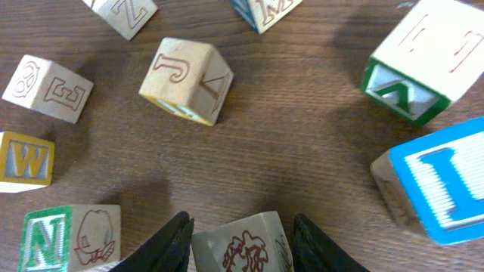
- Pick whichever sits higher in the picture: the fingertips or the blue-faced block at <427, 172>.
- the blue-faced block at <427, 172>
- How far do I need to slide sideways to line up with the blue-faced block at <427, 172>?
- 0.056 m right
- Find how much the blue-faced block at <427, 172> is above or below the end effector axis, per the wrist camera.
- 0.031 m up
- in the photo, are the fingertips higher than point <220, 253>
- yes
